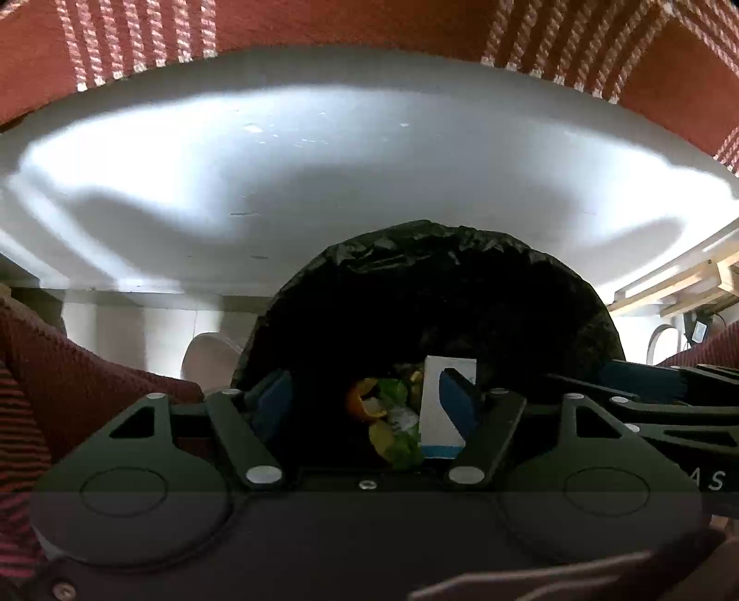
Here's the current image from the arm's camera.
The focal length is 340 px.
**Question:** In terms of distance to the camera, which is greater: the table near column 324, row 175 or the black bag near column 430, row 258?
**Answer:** The table

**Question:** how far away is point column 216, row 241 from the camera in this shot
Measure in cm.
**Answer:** 38.8cm

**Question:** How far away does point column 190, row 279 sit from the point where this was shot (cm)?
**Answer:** 49.1cm

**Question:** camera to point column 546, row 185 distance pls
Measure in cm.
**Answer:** 28.9cm

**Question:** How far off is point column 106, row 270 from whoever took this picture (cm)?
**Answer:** 44.6cm

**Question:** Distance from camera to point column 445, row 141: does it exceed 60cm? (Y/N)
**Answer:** N

